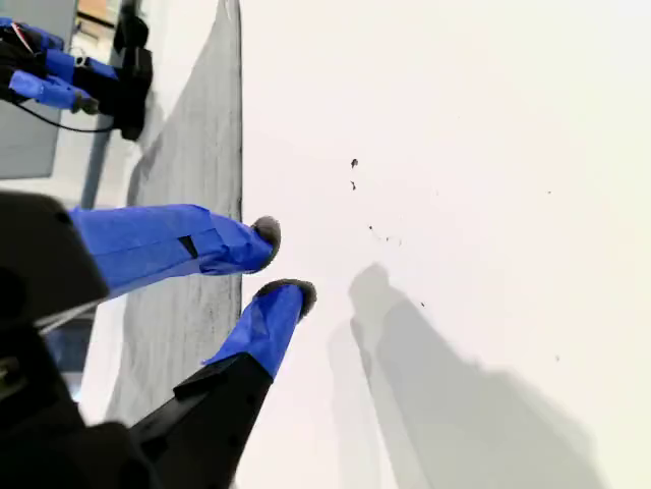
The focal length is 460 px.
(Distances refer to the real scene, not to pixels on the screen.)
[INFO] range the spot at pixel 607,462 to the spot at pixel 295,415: 11.8 cm
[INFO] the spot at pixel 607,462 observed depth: 8.5 cm
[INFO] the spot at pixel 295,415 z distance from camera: 18.0 cm
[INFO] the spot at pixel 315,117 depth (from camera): 19.7 cm
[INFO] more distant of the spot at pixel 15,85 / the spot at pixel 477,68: the spot at pixel 15,85
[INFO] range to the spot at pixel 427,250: 13.1 cm
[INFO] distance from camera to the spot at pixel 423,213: 13.4 cm
